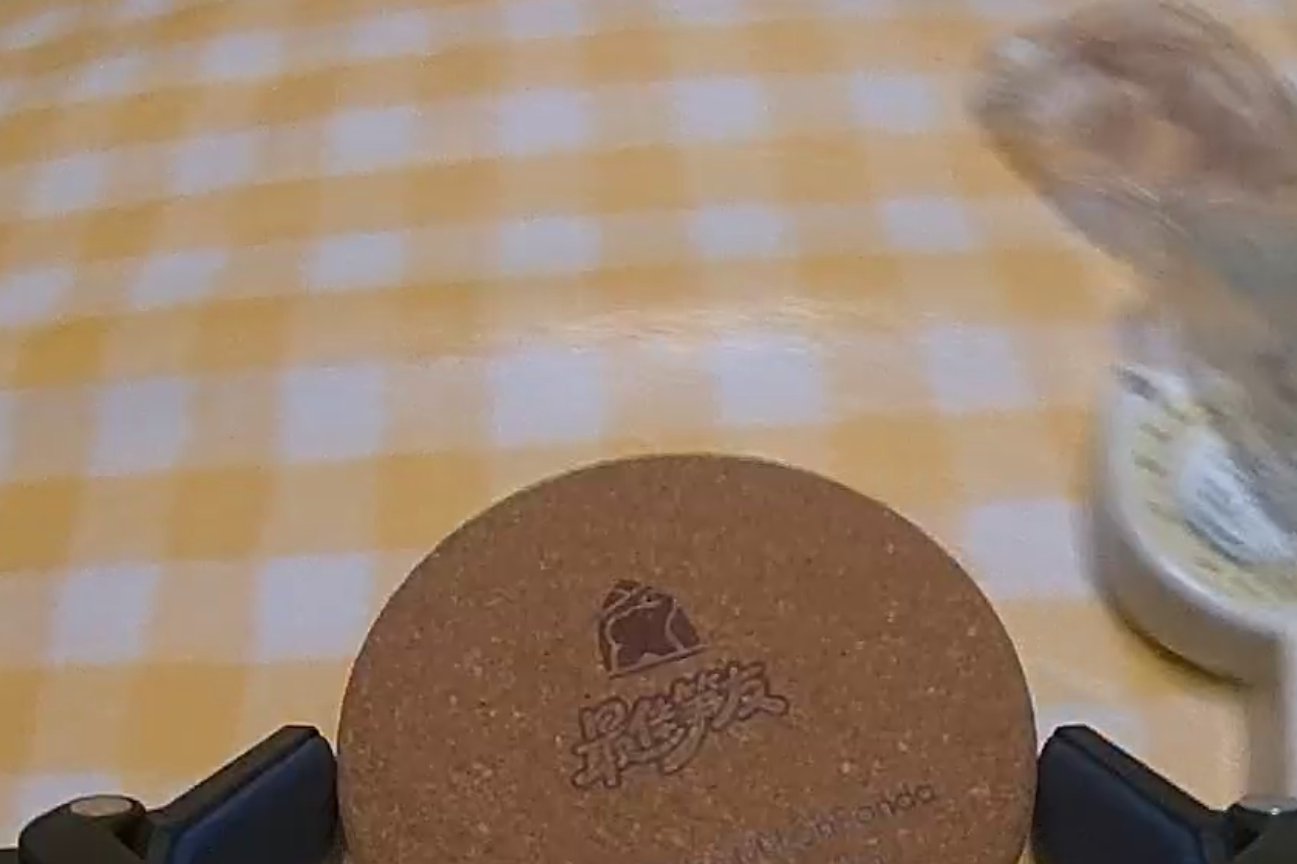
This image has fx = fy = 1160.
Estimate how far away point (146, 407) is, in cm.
20.6
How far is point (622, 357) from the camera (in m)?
0.211
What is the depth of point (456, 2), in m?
0.280
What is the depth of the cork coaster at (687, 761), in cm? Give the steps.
True size ≈ 8.6 cm
Edge pixels: (339, 759), (1035, 752)
Size in pixels = √((1035 - 339)² + (759 - 752)²) = 696 px
Distance = focal length × true size / size in pixels = 1160 × 8.6 / 696 = 14.3 cm
